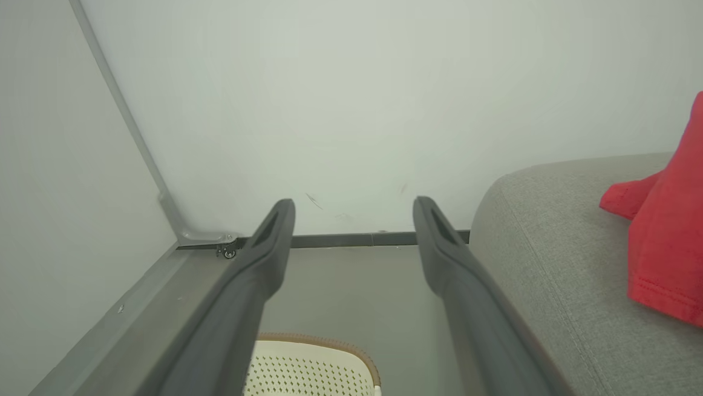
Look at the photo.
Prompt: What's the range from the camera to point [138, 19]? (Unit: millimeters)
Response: 708 mm

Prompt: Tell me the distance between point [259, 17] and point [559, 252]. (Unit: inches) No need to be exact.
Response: 28 in

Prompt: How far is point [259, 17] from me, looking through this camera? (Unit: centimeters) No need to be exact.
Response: 67 cm

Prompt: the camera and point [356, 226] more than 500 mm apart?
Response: yes

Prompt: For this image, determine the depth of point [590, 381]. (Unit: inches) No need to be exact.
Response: 9 in

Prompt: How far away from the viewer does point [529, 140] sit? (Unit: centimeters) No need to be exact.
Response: 72 cm

